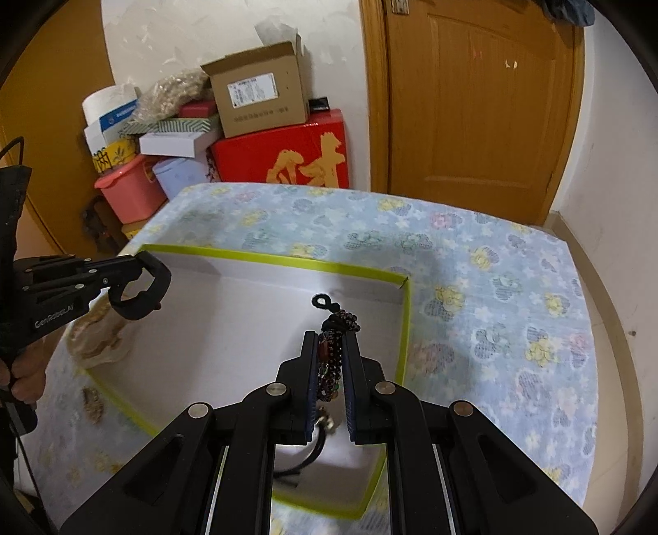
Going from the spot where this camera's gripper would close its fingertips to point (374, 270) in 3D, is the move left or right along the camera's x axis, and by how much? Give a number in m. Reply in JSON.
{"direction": "right", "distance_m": 0.031}

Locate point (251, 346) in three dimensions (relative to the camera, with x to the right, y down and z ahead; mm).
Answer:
(-56, 51, 176)

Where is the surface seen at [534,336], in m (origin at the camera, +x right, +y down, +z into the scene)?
(0.166, 0.048, 0.149)

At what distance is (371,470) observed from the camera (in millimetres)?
114

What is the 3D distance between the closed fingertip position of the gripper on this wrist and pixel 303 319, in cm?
6.0

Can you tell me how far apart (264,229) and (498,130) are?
2.959 ft

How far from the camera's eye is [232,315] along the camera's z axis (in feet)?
0.64

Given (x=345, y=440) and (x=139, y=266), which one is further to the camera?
(x=139, y=266)

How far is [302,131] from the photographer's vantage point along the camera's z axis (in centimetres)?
60.9

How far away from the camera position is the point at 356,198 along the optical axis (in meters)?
0.28

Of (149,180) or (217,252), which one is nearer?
(217,252)

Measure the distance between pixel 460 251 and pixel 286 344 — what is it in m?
0.18

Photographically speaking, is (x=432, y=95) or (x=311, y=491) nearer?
(x=311, y=491)

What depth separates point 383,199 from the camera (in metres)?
0.28

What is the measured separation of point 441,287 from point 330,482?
0.17 metres

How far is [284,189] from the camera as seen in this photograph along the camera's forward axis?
0.31 meters

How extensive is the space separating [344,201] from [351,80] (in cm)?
62.3

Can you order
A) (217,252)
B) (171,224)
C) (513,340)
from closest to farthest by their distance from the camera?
(513,340) → (217,252) → (171,224)

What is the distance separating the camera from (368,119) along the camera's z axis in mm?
711

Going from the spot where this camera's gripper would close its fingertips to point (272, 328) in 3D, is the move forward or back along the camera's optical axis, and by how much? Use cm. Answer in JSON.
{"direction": "forward", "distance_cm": 5.5}

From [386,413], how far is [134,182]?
868 mm

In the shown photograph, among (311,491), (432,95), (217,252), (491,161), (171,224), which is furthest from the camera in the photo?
(491,161)

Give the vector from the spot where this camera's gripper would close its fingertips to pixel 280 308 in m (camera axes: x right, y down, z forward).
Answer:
(-0.038, -0.012, 0.065)

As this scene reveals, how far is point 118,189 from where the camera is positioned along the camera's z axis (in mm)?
559

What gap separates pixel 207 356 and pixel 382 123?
821 millimetres

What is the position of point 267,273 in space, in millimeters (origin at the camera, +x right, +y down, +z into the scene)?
(-49, -3, 202)

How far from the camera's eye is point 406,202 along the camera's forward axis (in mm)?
269
